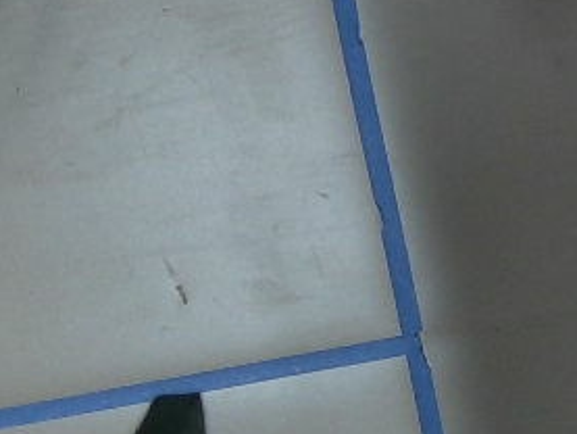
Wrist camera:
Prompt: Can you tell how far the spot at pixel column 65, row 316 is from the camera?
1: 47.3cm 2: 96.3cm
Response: 1

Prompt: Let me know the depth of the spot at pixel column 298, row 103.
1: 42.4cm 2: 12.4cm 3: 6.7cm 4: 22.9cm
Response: 1

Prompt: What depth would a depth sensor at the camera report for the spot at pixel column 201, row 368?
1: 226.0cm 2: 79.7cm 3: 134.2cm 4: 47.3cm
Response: 4

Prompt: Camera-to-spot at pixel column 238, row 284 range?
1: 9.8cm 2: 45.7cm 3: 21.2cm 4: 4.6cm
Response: 2

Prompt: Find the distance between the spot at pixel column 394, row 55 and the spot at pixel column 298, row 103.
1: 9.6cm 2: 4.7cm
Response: 2

